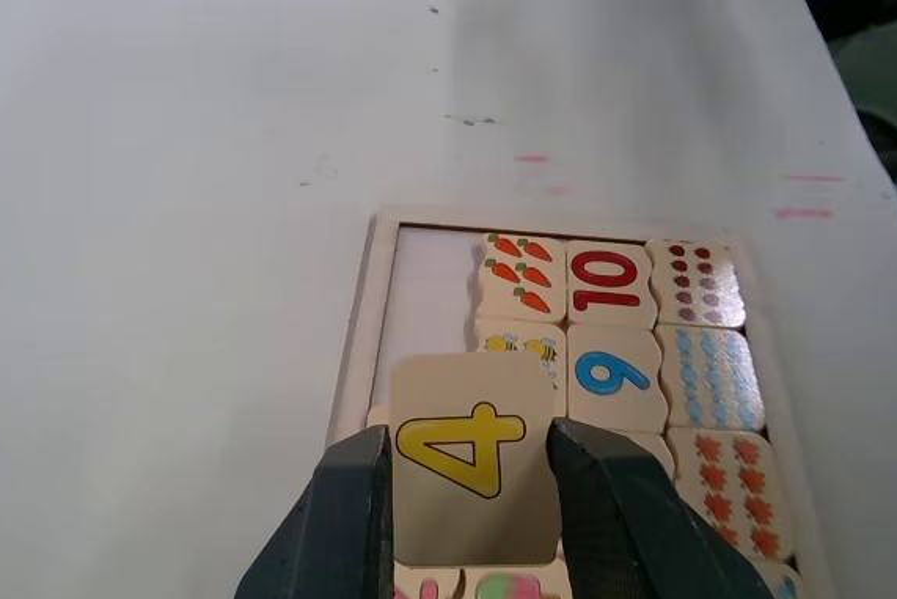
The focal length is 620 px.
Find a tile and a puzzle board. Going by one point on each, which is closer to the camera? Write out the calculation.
Tile: at (707, 373), depth ≈ 18.2 cm
Puzzle board: at (453, 282), depth ≈ 20.3 cm
Depths: 18.2 < 20.3
Closer to the camera: tile
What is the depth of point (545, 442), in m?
0.097
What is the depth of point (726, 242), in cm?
21.5
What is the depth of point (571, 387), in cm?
17.9
